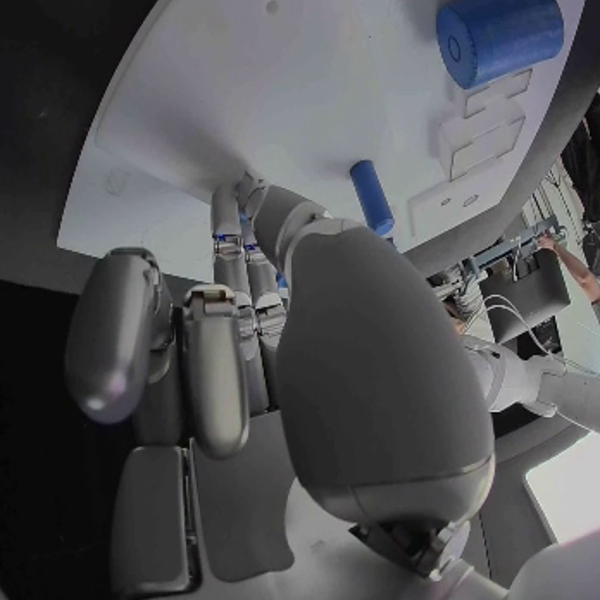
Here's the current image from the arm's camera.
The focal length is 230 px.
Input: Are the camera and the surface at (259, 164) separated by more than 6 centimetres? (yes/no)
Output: Yes.
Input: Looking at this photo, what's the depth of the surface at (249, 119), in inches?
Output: 3.8 inches.
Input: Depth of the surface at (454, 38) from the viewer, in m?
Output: 0.058 metres.
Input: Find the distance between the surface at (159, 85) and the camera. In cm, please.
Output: 6.5 centimetres.
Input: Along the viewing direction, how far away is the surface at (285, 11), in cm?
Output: 5.7 centimetres.
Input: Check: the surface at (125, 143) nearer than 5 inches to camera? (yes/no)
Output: Yes.
